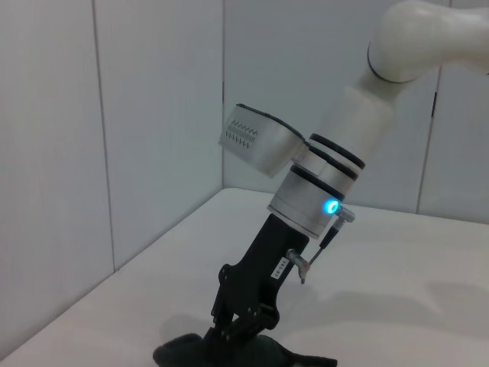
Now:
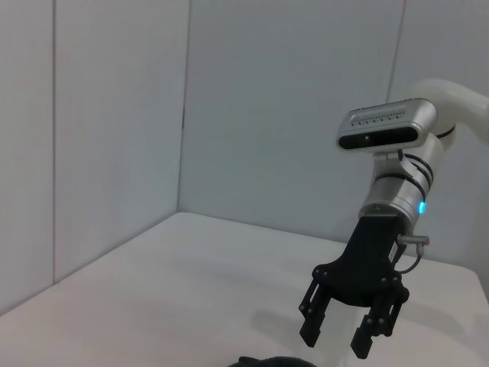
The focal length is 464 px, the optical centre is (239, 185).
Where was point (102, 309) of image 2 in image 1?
[164, 295]
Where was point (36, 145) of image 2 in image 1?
[87, 138]
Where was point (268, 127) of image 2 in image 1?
[312, 96]
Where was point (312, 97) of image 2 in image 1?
[357, 61]
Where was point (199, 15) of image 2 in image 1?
out of view
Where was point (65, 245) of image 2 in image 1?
[121, 233]
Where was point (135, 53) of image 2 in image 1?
[173, 31]
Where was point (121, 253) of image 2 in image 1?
[174, 236]
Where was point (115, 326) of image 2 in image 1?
[180, 312]
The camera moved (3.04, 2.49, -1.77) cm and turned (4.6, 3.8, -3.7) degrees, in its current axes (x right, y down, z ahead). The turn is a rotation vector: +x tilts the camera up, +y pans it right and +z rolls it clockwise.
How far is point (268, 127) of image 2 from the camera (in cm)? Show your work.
Match in image 1: (312, 96)
Lens distortion: small
Corrected for the turn = (312, 96) rotated by (-4.6, -3.8, 3.7) degrees = (284, 138)
Disparity in x = 284 - 268 = 16 px
Pixels from centre = 284 - 239 = 45 px
Depth = (focal length * move right - pixels from centre * move ahead) / disparity = (464 * 3.04 - 45 * (-1.77)) / 16 = (1410.56 - (-79.65)) / 16 = 1490.21 / 16 = 93.1 cm
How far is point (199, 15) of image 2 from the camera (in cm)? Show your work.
Match in image 1: out of view, so can't triangulate
Depth by eye ≈ 93.0 cm
